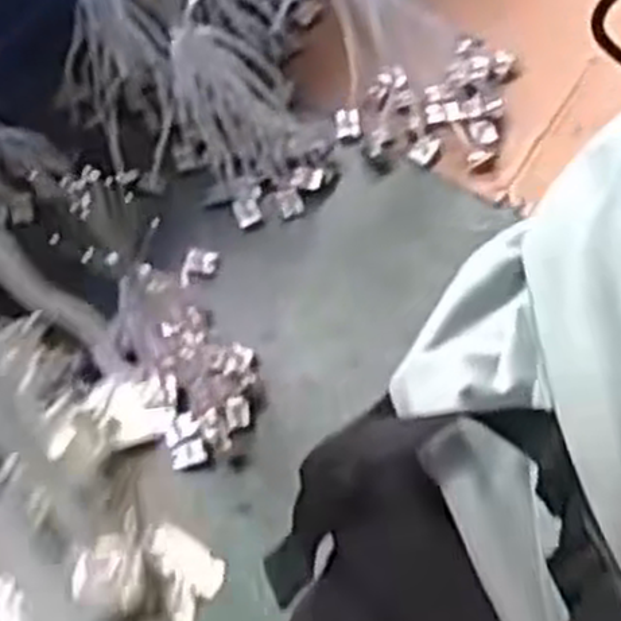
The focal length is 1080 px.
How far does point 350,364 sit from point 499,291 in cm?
79.2

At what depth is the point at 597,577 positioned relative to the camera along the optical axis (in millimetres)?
317

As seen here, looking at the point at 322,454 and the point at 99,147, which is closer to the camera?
the point at 322,454

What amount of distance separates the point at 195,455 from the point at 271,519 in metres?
0.106

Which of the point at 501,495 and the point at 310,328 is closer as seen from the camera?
the point at 501,495

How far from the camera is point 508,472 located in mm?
384

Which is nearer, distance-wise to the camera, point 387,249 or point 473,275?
point 473,275

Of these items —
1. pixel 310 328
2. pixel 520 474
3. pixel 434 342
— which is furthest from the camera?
pixel 310 328

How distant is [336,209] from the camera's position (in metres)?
1.281

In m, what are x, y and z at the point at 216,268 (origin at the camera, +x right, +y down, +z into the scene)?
(-0.110, -0.049, 1.256)

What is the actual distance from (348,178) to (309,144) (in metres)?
0.062

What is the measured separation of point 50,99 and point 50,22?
0.380 ft

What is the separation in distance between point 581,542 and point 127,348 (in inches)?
36.60

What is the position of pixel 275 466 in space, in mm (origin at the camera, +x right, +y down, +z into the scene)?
(-38, 166, 1176)

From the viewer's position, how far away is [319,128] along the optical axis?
129.5 cm

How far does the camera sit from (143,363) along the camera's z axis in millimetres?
1203

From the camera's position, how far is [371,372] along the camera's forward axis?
122.3 cm

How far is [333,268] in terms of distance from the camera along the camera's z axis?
1.263 m

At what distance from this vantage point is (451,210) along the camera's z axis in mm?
1270

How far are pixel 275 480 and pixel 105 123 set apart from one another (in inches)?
18.56

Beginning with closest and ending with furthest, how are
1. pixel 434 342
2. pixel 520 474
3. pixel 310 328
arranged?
1. pixel 520 474
2. pixel 434 342
3. pixel 310 328

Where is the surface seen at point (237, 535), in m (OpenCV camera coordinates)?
(-0.075, 0.227, 1.119)

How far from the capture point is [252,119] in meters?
1.275
